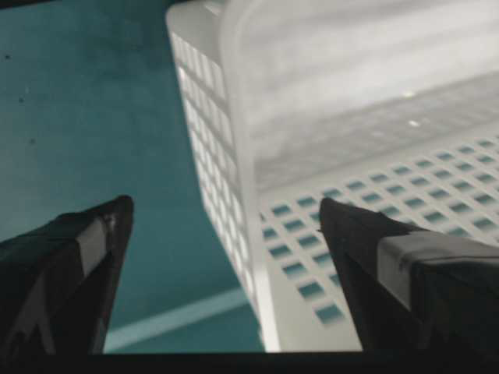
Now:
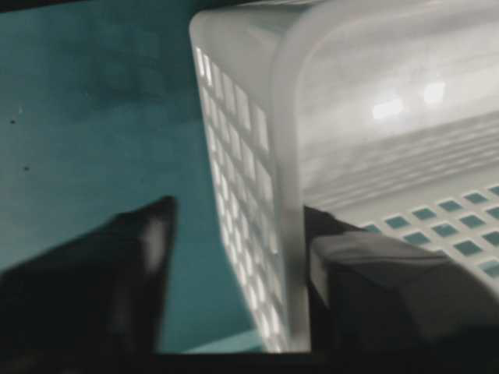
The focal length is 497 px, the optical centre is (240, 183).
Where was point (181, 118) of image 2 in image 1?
[162, 96]
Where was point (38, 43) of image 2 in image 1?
[41, 32]
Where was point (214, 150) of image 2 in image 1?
[190, 121]
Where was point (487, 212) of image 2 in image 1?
[432, 170]
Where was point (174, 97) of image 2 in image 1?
[156, 77]
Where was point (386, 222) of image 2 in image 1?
[345, 183]
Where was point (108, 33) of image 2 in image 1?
[99, 24]
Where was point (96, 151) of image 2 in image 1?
[91, 125]
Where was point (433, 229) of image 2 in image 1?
[385, 186]
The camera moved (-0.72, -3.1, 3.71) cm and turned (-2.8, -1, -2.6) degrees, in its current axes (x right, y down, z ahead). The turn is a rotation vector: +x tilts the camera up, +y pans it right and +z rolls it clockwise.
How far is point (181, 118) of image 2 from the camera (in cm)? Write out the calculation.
Match in image 1: (162, 96)
Lens distortion: small
With the camera's turn undone = (162, 96) rotated by (2.8, 1, 2.6) degrees = (175, 68)
Disparity in y = 68 − 118 = -50 px
Pixels from centre = 68 − 183 = -115 px
Depth = (focal length × move down − pixels from centre × move ahead) ÷ disparity = (497 × (-3.1) − (-115) × 3.71) ÷ (-50) = (-1540.7 − (-426.65)) ÷ (-50) = -1114.05 ÷ (-50) = 22.3 cm
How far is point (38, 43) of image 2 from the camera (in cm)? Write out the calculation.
Match in image 1: (41, 32)
Lens distortion: small
With the camera's turn undone = (41, 32) rotated by (2.8, 1, 2.6) degrees = (55, -3)
Disparity in y = -3 − 43 = -46 px
Pixels from centre = -3 − 183 = -186 px
Depth = (focal length × move down − pixels from centre × move ahead) ÷ disparity = (497 × (-3.1) − (-186) × 3.71) ÷ (-46) = (-1540.7 − (-690.06)) ÷ (-46) = -850.64 ÷ (-46) = 18.5 cm
